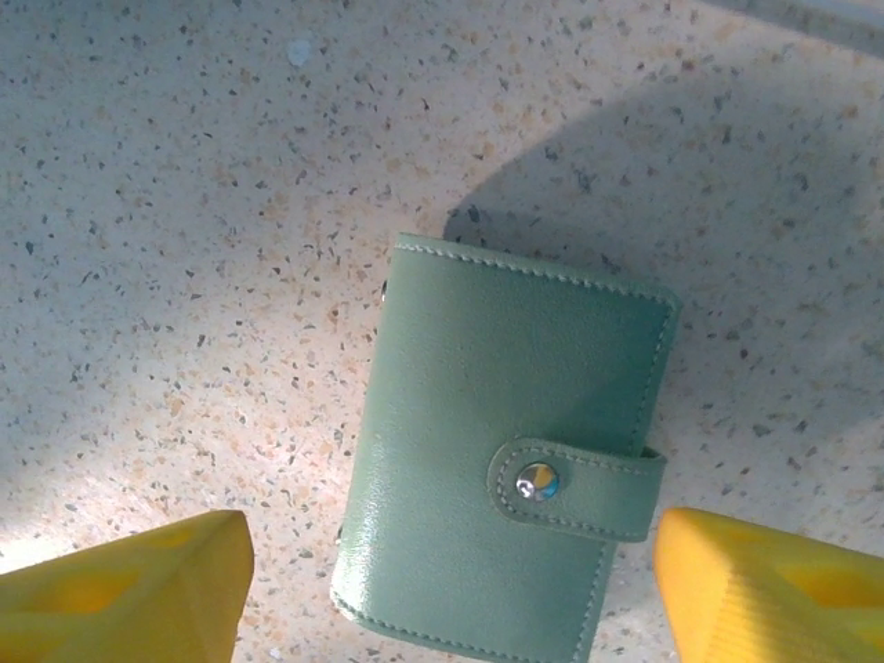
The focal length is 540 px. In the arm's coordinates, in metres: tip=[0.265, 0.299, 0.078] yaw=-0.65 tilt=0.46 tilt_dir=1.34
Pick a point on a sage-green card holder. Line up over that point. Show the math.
Sage-green card holder: at (504, 470)
Spot straight below the gripper: (483, 471)
Offset right in the image: about 0.005 m
Offset up in the image: about 0.000 m
Image right, in the arm's axes = (cos(yaw), sin(yaw)) = (cos(-0.65), sin(-0.65)) = (0.796, -0.605)
Image up, in the arm's axes = (-sin(yaw), cos(yaw)) = (0.605, 0.796)
Move = offset right * image right + offset up * image up = 0.005 * (0.796, -0.605) + 0.000 * (0.605, 0.796) = (0.004, -0.003) m
Target = tip + move = (0.265, 0.299) + (0.004, -0.003) = (0.269, 0.296) m
Distance to move = sqrt(0.004^2 + (-0.003)^2) = 0.005 m
Lined up already (within 0.02 m)? 0.005 < 0.02, so yes
